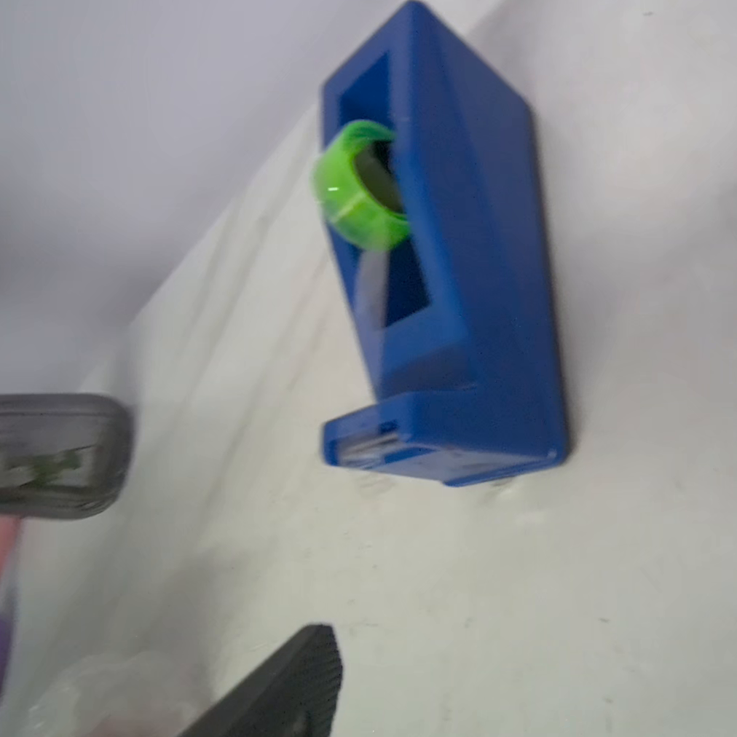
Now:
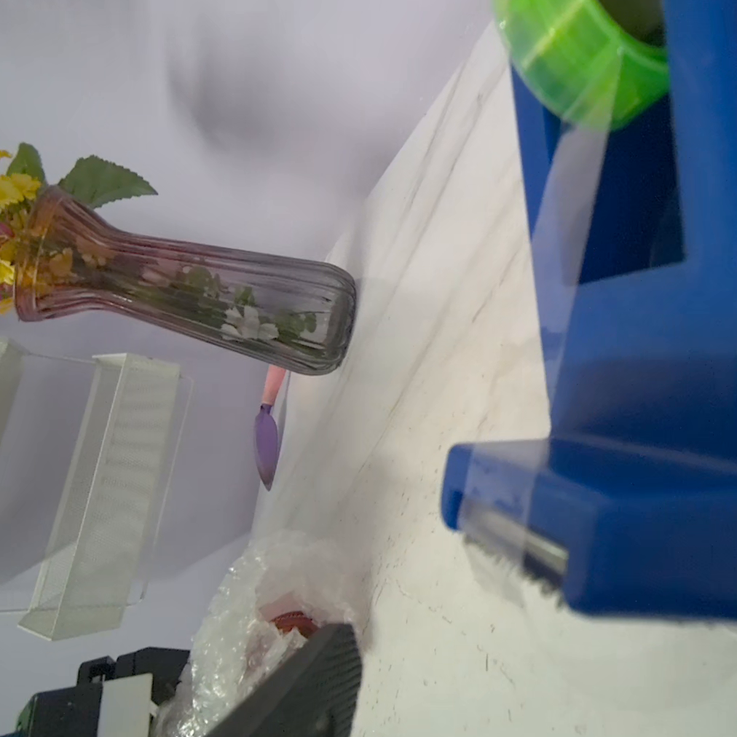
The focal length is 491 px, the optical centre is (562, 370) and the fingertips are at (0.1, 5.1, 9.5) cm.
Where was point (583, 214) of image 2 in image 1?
[381, 292]
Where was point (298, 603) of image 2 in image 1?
[118, 728]
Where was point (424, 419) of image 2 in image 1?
[251, 489]
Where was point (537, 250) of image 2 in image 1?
[356, 316]
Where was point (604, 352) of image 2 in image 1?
[401, 357]
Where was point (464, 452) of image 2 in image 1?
[332, 421]
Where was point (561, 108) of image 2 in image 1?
[358, 241]
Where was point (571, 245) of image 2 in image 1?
[376, 309]
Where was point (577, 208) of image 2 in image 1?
[377, 289]
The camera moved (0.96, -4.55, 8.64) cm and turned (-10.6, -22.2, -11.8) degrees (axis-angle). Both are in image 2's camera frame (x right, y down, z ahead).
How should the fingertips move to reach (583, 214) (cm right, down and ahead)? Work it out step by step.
In image 1: (381, 292)
Lens distortion: small, but non-square pixels can throw off triangulation
Depth ≈ 8.0 cm
Right of the camera = (x - centre x) * depth / focal length = (583 - 562) * 8.0 / 491 = 0.3 cm
Down from the camera = (y - centre y) * depth / focal length = (214 - 370) * 8.0 / 491 = -2.5 cm
Offset = (right, down, depth) - fingertips = (0.3, -2.5, 8.0) - (0.1, 5.1, 9.5) = (0.2, -7.6, -1.5) cm
Is that point where the fingertips would close? no
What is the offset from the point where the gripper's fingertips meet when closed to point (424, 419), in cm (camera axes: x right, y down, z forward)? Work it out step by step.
In image 1: (251, 489)
Lens distortion: small, but non-square pixels can throw off triangulation
Depth ≈ 27.6 cm
Right of the camera ≈ -7.8 cm
Down from the camera ≈ 2.6 cm
Offset = (right, down, depth) - fingertips = (-7.8, 2.6, 27.6) - (0.1, 5.1, 9.5) = (-7.9, -2.5, 18.1) cm
Is that point where the fingertips would close? no
